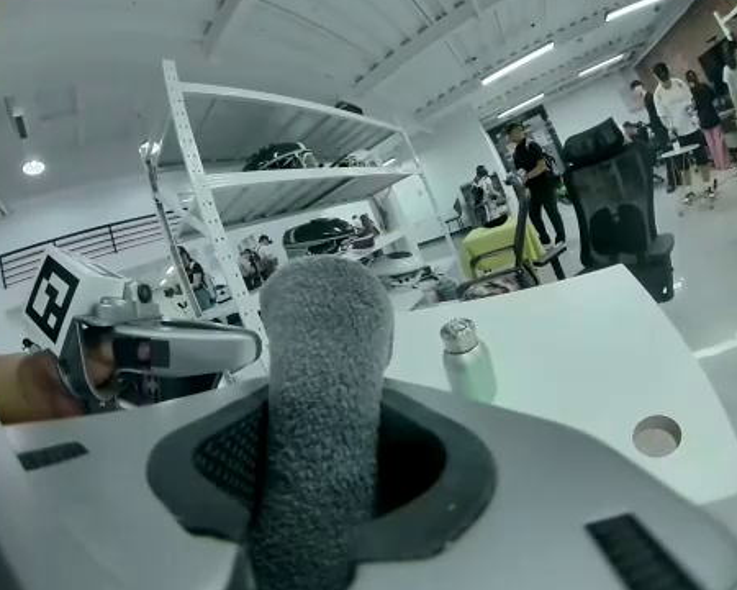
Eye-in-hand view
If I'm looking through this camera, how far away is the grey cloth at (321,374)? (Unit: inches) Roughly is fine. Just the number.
3
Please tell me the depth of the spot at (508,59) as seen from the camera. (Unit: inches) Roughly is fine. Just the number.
114
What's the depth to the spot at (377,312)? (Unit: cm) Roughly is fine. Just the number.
8
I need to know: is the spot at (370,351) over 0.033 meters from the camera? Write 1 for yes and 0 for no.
1
